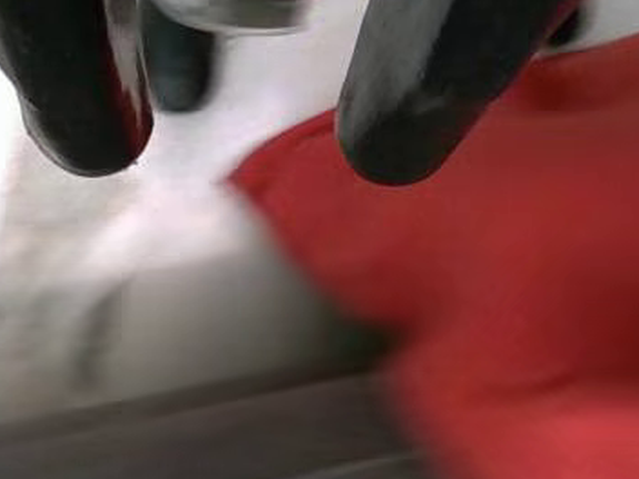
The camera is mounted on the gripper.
Give me the range from the camera to the surface at x=89, y=220.
a. 96.8 centimetres
b. 37.9 centimetres
c. 23.7 centimetres
d. 60.6 centimetres
d
How far is the surface at x=58, y=202 from where the picture was taken?
a. 17.2 centimetres
b. 59.4 centimetres
c. 32.0 centimetres
d. 9.2 centimetres
b
please estimate depth for the surface at x=187, y=178
a. 34.0 centimetres
b. 18.6 centimetres
c. 10.1 centimetres
d. 62.2 centimetres
d
What is the distance between the surface at x=262, y=131 and the surface at x=198, y=138, measured point to point?
a. 4.0 centimetres
b. 11.1 centimetres
c. 7.9 centimetres
d. 5.6 centimetres
d
From where this photo was taken, how far away is the surface at x=215, y=127?
a. 100.9 centimetres
b. 61.9 centimetres
b
